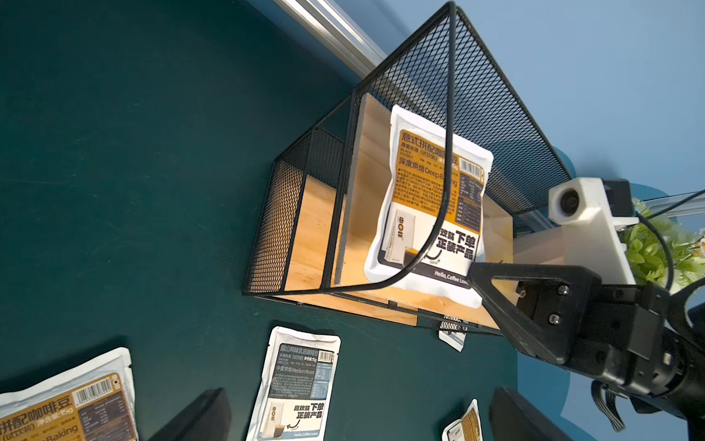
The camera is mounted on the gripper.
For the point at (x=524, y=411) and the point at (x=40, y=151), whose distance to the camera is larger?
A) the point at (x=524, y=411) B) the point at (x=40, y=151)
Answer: B
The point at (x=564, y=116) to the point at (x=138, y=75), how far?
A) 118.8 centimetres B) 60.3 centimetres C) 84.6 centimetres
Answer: B
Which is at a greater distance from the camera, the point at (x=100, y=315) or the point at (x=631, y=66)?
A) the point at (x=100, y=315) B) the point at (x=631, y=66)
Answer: B
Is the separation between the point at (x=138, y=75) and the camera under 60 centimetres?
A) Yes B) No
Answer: A
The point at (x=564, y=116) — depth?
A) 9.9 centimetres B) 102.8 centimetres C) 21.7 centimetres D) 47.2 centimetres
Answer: D
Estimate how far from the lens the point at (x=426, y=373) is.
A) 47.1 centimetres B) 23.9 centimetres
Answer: A
